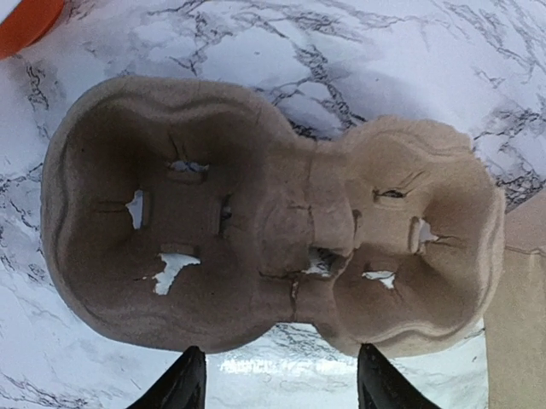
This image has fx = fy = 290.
Between the spot at [345, 233] and the spot at [414, 170], the object deeper in the scene is the spot at [414, 170].
Looking through the camera, the spot at [165, 183] is about 134 mm away.
The vector from the spot at [400, 261] to the spot at [148, 108] has a length of 145 mm.
The estimated distance from the spot at [165, 183] to the spot at [414, 170] is 120 mm.
The direct distance between the spot at [345, 233] and the spot at [120, 145] works out to 101 mm.
Of the two, the spot at [400, 261] and the spot at [148, 108], the farther is the spot at [400, 261].
